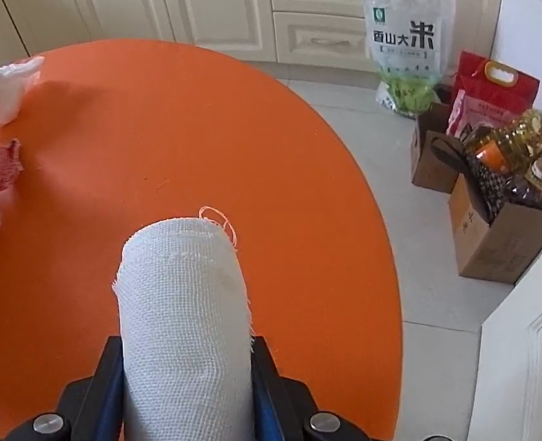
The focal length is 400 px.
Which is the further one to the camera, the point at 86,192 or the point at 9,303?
the point at 86,192

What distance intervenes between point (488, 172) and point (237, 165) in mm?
809

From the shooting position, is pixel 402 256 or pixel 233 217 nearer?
pixel 233 217

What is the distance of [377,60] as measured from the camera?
4.178ft

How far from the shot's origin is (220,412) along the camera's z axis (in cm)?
8.7

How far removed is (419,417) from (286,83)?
49.53 inches

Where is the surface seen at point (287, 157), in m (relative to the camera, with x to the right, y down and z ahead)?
(0.010, -0.035, 0.221)

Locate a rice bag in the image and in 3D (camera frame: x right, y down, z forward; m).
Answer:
(407, 41), at (0.478, -0.587, 1.171)

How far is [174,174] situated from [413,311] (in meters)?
0.872

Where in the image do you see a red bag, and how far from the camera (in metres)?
(490, 86), 0.903 metres

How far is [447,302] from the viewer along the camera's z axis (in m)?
0.944

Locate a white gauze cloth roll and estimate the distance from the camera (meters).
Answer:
[185,299], 0.101 meters

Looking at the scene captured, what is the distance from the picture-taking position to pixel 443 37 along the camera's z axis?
43.92 inches

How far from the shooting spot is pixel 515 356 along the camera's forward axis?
653 mm

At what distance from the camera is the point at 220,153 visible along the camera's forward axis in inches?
8.83

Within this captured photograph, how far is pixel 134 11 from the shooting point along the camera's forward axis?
143.3 centimetres

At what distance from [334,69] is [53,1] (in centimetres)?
128.5

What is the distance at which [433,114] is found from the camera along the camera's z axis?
1130 mm

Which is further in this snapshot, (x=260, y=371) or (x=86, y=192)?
(x=86, y=192)

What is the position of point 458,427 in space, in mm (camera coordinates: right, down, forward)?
(461, 454, 751)
